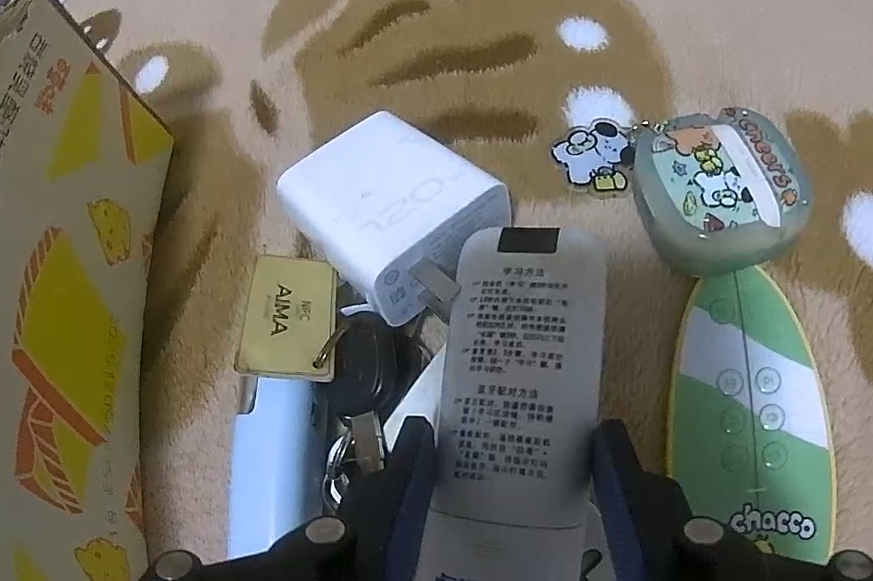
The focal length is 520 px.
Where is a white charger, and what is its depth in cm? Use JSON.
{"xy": [389, 213], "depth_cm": 14.4}
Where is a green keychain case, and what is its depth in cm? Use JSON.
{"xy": [716, 197], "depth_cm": 14.5}
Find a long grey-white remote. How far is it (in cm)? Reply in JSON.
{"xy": [514, 415], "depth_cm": 11.8}
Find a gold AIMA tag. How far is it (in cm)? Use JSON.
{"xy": [287, 315], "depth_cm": 14.6}
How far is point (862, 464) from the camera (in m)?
0.137
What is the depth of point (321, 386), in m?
0.143
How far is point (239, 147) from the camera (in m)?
0.196
